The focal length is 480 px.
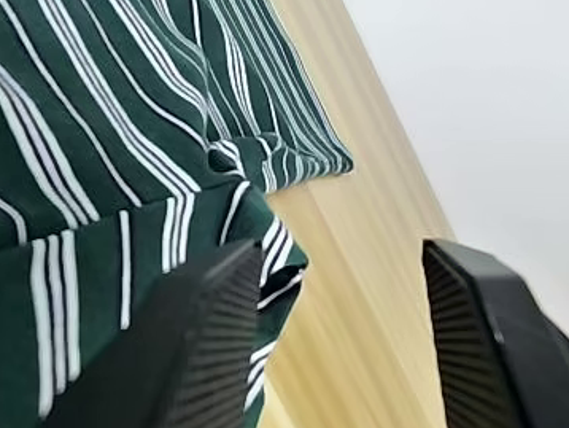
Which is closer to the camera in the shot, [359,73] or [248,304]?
[248,304]

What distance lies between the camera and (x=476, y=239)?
667mm

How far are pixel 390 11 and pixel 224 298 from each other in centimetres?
61.6

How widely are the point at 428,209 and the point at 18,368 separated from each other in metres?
0.56

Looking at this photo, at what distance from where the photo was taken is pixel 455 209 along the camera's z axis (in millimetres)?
665

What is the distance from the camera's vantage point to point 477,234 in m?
0.67

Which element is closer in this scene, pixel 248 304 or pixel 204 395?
pixel 204 395

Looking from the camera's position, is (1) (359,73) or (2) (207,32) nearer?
(2) (207,32)

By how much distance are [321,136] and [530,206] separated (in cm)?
37.6

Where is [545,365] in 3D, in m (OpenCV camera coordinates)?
(0.034, 0.020, 0.062)

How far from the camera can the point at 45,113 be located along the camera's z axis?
0.16 metres

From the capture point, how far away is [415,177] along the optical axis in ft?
2.02

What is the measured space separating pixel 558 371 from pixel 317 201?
291 millimetres

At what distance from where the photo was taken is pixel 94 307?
0.468ft

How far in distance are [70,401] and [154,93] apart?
0.17 meters

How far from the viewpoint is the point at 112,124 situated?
0.593 feet

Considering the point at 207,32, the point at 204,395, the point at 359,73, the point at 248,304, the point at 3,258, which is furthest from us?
the point at 359,73

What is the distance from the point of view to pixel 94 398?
0.06 meters

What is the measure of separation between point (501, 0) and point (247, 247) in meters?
0.61

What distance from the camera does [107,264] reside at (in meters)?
0.15

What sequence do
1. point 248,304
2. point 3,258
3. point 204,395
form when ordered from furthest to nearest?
point 3,258 > point 248,304 > point 204,395

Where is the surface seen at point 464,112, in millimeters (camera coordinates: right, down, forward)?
(235, -132, 624)

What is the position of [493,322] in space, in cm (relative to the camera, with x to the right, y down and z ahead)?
(2.9, 1.5, 6.7)
